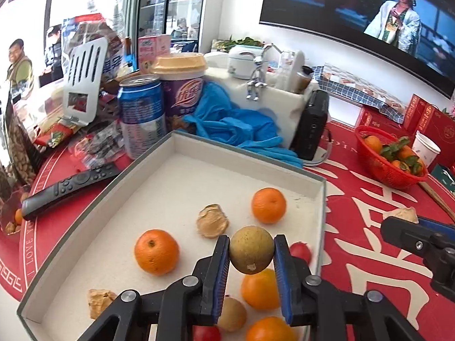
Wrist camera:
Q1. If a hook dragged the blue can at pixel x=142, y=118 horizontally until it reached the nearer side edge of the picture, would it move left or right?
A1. left

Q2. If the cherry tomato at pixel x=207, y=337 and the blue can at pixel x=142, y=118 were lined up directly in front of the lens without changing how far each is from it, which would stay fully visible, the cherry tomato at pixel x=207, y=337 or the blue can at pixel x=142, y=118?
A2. the cherry tomato

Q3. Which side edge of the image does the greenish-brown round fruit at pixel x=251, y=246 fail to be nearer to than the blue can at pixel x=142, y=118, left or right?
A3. left

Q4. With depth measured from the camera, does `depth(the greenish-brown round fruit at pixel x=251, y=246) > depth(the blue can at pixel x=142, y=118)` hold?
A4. no

